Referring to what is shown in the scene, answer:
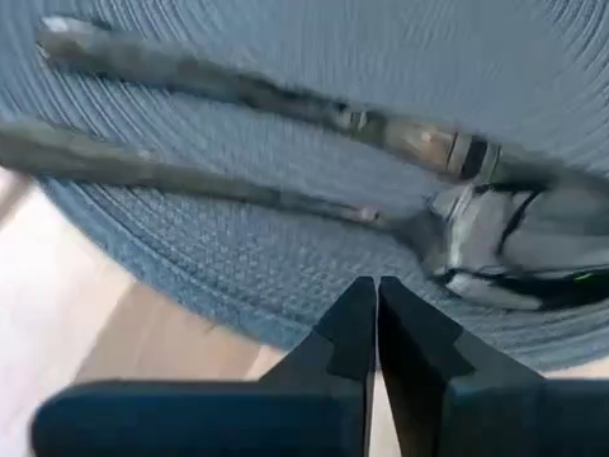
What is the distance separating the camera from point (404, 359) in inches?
3.02

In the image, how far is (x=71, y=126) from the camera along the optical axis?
0.143m

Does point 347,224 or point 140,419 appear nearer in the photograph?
point 140,419

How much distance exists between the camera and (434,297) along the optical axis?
12.9cm

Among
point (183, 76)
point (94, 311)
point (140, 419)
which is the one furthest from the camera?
point (183, 76)

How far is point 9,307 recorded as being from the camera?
0.127m

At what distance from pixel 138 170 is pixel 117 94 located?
0.031 meters

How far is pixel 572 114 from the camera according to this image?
0.503 feet

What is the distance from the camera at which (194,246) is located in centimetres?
13.3

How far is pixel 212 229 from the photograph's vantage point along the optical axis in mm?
135

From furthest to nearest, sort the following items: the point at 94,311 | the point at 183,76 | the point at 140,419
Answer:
the point at 183,76
the point at 94,311
the point at 140,419

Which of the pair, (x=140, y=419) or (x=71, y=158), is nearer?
(x=140, y=419)

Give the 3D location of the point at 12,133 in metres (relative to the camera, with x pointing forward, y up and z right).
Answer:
(0.136, 0.030, -0.091)

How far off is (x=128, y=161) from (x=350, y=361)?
10.6 centimetres

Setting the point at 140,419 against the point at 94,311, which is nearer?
the point at 140,419

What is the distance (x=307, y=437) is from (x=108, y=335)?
10.8 centimetres

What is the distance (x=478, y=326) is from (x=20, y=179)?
0.154 m

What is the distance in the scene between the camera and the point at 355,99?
0.491ft

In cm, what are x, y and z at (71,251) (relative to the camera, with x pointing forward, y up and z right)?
(13.3, -0.7, -7.1)

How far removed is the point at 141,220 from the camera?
13.6 cm

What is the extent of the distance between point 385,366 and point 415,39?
0.424 feet

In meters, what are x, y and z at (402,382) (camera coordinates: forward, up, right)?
(0.079, -0.030, 0.019)

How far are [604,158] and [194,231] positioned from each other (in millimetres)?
151
